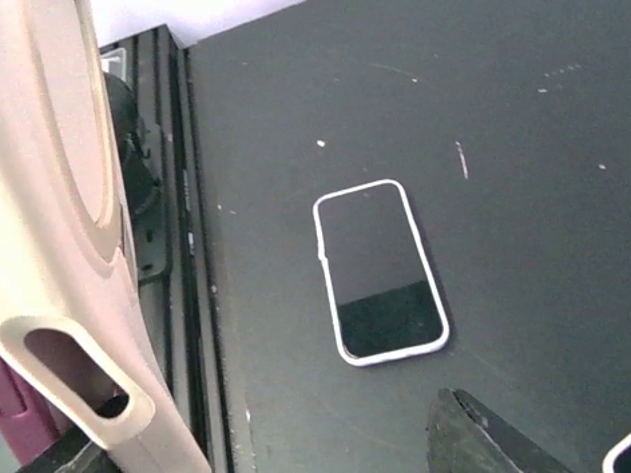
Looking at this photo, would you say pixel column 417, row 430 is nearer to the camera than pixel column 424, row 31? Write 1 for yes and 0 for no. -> 1
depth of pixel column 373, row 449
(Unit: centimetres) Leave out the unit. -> 33.8
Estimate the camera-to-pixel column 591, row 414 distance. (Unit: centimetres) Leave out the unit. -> 32.3
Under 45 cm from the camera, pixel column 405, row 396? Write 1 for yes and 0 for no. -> 1
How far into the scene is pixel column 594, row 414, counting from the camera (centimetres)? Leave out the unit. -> 32.3
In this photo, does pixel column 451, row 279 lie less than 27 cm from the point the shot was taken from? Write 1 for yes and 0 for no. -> 0
